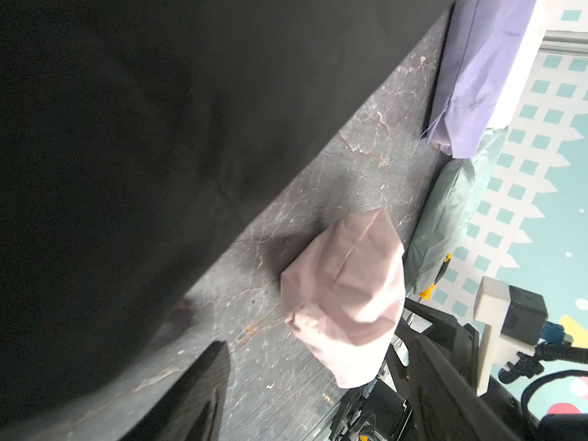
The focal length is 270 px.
In order to align with the black fabric near x=136, y=103, should the arm translate left or right? Return JSON.
Answer: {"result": "left"}
Tell me the up/down offset of the black fabric near x=136, y=103 relative to the end effector's line of sight in the wrist image. Measure in inches. Return JSON. Count up as positive.
Answer: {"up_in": 3.2}
Tell me how far into the scene the black fabric near x=136, y=103 sits, measured from the camera. Measure in inches. Return JSON.
Answer: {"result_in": 2.3}
